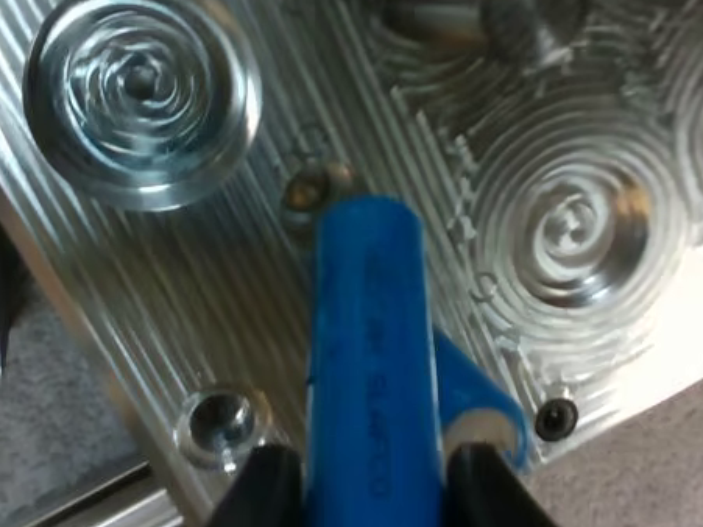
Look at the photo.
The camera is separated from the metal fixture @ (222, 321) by 18.2 centimeters.
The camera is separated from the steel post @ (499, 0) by 13.4 centimeters.
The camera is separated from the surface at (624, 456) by 29.5 centimeters.
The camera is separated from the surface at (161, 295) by 17.7 centimeters.
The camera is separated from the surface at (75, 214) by 16.8 centimeters.
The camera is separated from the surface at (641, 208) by 20.1 centimeters.
